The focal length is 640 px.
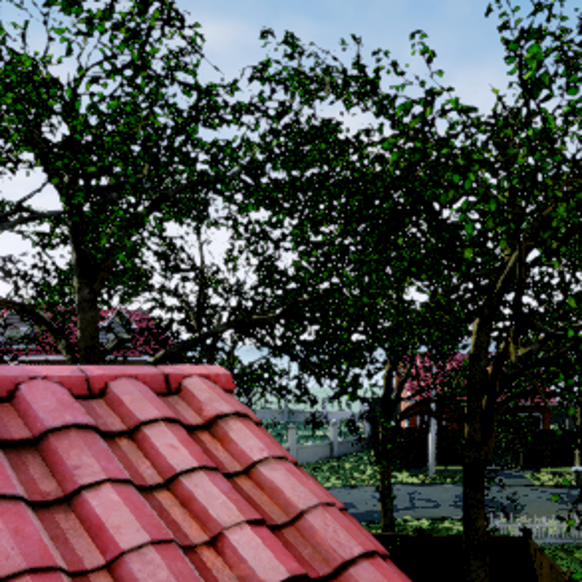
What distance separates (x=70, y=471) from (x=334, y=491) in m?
30.2

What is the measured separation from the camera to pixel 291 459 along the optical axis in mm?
4288

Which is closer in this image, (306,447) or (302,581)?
(302,581)

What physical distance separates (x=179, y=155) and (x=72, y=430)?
334 inches

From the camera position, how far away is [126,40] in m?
9.74

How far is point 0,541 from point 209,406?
1830 millimetres

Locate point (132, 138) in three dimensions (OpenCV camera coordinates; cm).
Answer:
(-281, -268, 1246)

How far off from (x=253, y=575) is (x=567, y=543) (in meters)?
23.2

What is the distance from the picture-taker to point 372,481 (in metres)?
33.8

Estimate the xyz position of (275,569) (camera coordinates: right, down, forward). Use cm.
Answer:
(-8, 141, 308)

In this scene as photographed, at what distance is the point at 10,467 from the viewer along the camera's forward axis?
3.37 meters

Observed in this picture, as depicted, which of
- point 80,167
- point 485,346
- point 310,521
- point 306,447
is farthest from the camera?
point 306,447

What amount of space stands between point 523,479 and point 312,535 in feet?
115

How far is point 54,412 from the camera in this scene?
3.79 m

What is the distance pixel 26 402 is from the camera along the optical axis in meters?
3.87

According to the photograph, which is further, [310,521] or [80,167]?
[80,167]

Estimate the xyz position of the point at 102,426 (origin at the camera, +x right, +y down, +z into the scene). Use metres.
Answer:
(-1.13, 0.85, 3.95)

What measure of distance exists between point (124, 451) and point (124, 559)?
980 millimetres

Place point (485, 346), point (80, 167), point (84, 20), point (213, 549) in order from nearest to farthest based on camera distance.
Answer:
point (213, 549) → point (84, 20) → point (80, 167) → point (485, 346)

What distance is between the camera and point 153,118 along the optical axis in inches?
446

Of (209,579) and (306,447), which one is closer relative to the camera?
(209,579)

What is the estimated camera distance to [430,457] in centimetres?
3438

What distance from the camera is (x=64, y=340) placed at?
14.6 meters
